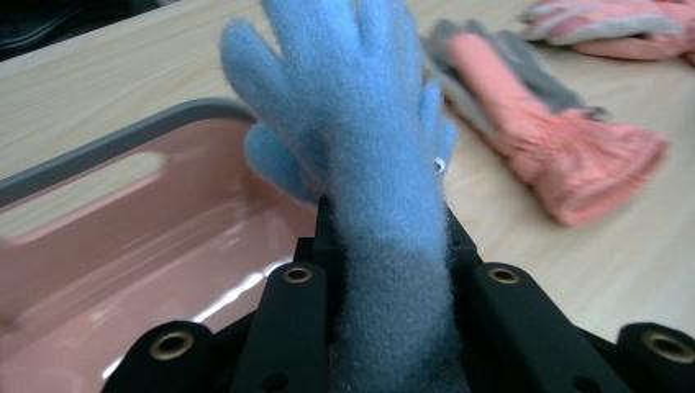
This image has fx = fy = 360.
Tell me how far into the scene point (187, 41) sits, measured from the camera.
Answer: 33.8 cm
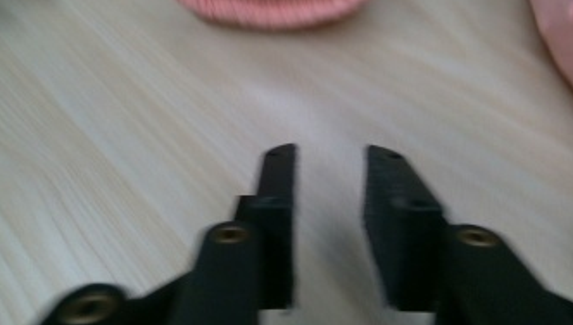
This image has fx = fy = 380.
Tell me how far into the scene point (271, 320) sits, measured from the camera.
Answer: 11.8 cm
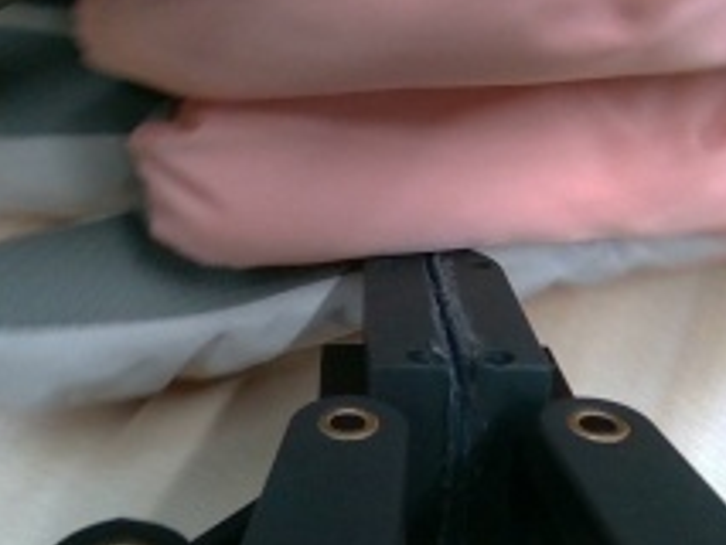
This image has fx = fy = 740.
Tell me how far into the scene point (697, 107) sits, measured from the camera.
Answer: 11.2 cm
